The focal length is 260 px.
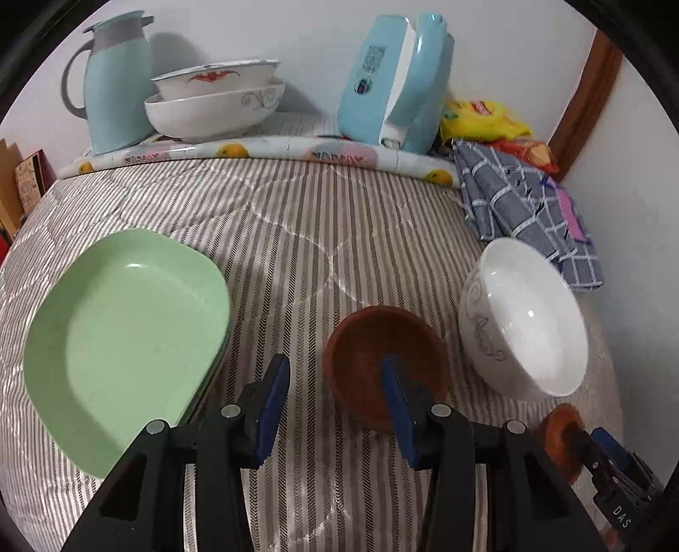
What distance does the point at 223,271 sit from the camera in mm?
176

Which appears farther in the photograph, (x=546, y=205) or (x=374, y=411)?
(x=546, y=205)

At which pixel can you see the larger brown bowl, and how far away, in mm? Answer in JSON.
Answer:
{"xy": [359, 357], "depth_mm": 143}

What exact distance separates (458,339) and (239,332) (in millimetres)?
155

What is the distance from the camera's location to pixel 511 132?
0.28m

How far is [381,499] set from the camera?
4.43 inches

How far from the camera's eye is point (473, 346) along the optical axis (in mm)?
141

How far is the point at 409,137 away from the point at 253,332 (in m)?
0.29

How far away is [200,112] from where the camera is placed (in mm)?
199

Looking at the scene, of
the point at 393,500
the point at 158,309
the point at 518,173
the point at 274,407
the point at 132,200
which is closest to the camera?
the point at 274,407

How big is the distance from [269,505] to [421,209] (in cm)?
28.6

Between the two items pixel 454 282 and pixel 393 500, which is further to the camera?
pixel 454 282

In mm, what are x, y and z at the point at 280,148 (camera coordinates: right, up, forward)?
(-60, 159, 248)

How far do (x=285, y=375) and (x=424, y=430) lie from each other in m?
0.06

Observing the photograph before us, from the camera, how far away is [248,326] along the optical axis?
15.8cm

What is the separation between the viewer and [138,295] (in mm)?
138

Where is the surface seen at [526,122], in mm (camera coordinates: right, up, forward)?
(410, 370, 350)

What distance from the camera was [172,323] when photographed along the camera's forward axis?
135mm
